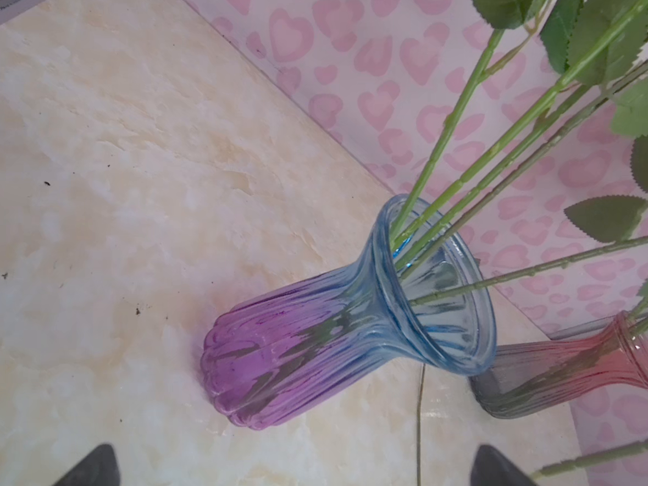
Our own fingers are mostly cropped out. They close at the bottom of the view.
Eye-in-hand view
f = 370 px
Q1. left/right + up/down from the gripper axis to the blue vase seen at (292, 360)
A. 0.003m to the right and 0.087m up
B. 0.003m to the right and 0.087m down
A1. B.

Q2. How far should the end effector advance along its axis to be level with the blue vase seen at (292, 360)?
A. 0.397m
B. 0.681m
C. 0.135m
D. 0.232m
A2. C.

